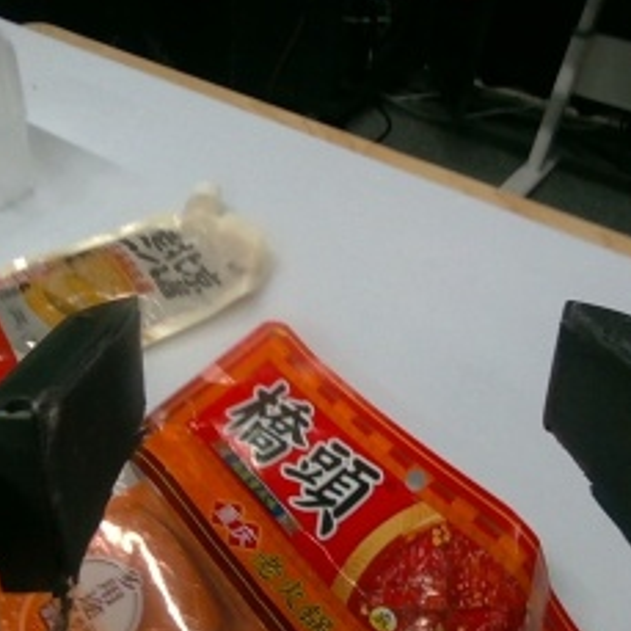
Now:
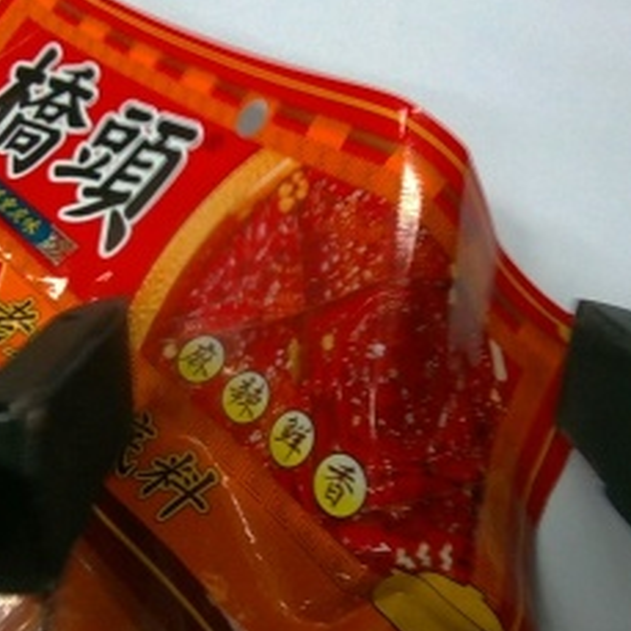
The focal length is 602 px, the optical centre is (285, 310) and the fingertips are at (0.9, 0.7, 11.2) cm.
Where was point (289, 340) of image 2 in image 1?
[436, 623]
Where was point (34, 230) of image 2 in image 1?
[273, 507]
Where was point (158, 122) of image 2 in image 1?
[353, 459]
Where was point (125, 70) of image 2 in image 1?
[330, 415]
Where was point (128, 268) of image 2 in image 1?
[336, 550]
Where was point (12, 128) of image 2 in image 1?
[253, 429]
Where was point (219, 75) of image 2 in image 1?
[395, 444]
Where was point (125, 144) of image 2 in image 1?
[332, 467]
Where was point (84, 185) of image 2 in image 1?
[304, 486]
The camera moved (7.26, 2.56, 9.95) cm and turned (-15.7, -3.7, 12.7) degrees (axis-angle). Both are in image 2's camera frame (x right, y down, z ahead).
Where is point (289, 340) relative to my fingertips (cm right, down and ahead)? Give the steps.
Same point in image 1: (436, 623)
Lens distortion: small
Without the rotation = (436, 623) rotated by (15.7, 3.7, -12.7) degrees = (506, 400)
Parallax in x = 506 - 289 = 217 px
Pixels from centre = 506 - 285 = 221 px
Depth = (focal length * move right - pixels from centre * move ahead) / parallax = (602 * 7.26 - 221 * 9.95) / 217 = (4370.52 - 2198.95) / 217 = 2171.57 / 217 = 10.0 cm
Right of the camera = (x - centre x) * depth / focal length = (289 - 285) * 10.0 / 602 = 0.1 cm
Down from the camera = (y - centre y) * depth / focal length = (340 - 310) * 10.0 / 602 = 0.5 cm
Offset = (right, down, depth) - fingertips = (0.1, 0.5, 10.0) - (0.9, 0.7, 11.2) = (-0.8, -0.2, -1.2) cm
Between the fingers? yes
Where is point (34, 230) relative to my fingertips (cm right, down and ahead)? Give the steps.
Same point in image 1: (273, 507)
Lens distortion: small
Without the rotation = (273, 507) rotated by (15.7, 3.7, -12.7) degrees = (335, 331)
Parallax in x = 335 - 34 = 301 px
Pixels from centre = 335 - 285 = 50 px
Depth = (focal length * move right - pixels from centre * move ahead) / parallax = (602 * 7.26 - 50 * 9.95) / 301 = (4370.52 - 497.5) / 301 = 3873.02 / 301 = 12.9 cm
Right of the camera = (x - centre x) * depth / focal length = (34 - 285) * 12.9 / 602 = -5.4 cm
Down from the camera = (y - centre y) * depth / focal length = (230 - 310) * 12.9 / 602 = -1.7 cm
Offset = (right, down, depth) - fingertips = (-5.4, -1.7, 12.9) - (0.9, 0.7, 11.2) = (-6.3, -2.4, 1.7) cm
Between the fingers? no
